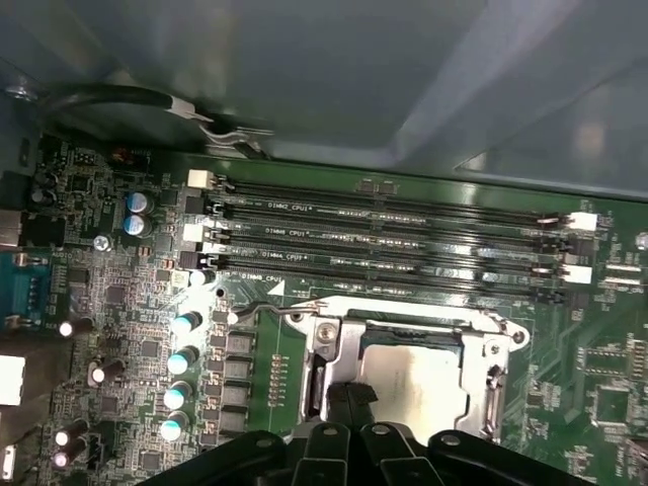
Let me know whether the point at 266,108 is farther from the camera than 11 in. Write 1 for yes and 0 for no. 0
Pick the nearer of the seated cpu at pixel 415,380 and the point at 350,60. The nearer one is the point at 350,60.
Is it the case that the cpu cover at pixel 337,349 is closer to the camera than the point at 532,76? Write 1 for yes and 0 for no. 0
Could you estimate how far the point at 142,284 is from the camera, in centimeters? The point at 142,284 sits about 16.4 cm away.
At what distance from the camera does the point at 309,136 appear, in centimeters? 14.7 cm.
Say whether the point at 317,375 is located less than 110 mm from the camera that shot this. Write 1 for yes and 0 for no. 0
